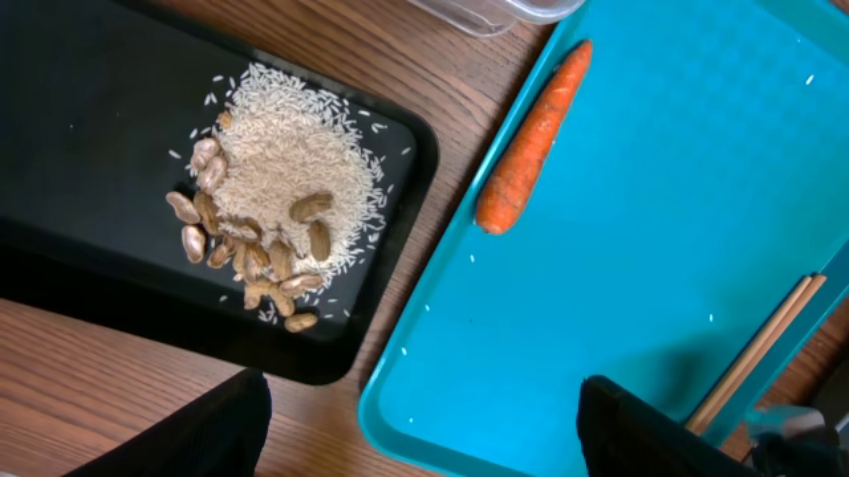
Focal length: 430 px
1. If the teal plastic serving tray @ <685, 216> were dragged vertically to the bottom of the photo, would the bottom-left quarter contain it?
no
2. To push the black tray @ <108, 85> off the nearer of the photo's left and right edges, which side of it do I poke, right or left?
right
